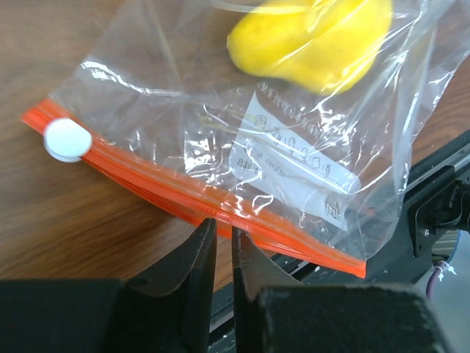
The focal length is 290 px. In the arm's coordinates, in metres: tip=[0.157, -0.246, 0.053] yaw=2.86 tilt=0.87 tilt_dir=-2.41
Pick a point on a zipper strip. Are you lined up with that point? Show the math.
Zipper strip: at (169, 187)
Going straight down, the gripper lands at: (207, 217)
Error right in the image: about -0.022 m
Error up in the image: about 0.019 m
Image right, in the arm's axes = (cos(yaw), sin(yaw)) = (cos(2.86), sin(2.86)) = (-0.961, 0.278)
Image up, in the arm's axes = (-sin(yaw), cos(yaw)) = (-0.278, -0.961)
Move = error right * image right + error up * image up = -0.022 * (-0.961, 0.278) + 0.019 * (-0.278, -0.961) = (0.016, -0.024) m
New position = tip + move = (0.157, -0.246) + (0.016, -0.024) = (0.173, -0.270) m
Distance to move = sqrt(0.016^2 + (-0.024)^2) = 0.029 m
Lined up (within 0.02 m)? 0.029 >= 0.02, so no
